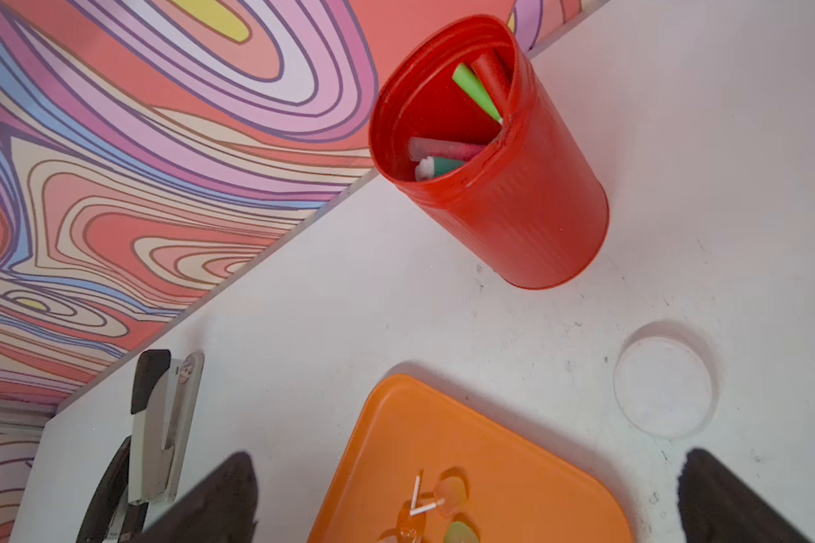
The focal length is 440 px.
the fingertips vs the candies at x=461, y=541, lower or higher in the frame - higher
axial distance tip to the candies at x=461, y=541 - 106 millimetres
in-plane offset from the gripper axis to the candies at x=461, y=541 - left 8 millimetres / down 210 millimetres
